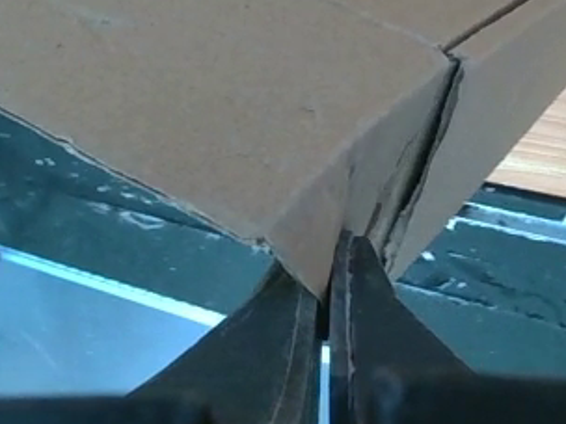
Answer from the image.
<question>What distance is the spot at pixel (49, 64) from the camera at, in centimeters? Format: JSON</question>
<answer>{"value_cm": 13.6}</answer>
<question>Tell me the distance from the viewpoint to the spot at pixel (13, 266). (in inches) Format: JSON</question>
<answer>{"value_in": 22.2}</answer>
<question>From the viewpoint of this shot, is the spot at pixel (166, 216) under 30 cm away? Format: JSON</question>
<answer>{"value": false}</answer>
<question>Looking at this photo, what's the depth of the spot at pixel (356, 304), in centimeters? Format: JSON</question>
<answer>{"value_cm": 10.4}</answer>
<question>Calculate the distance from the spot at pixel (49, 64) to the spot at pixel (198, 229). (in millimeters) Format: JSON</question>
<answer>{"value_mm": 328}</answer>
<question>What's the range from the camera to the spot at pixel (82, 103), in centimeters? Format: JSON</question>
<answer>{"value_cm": 13.0}</answer>
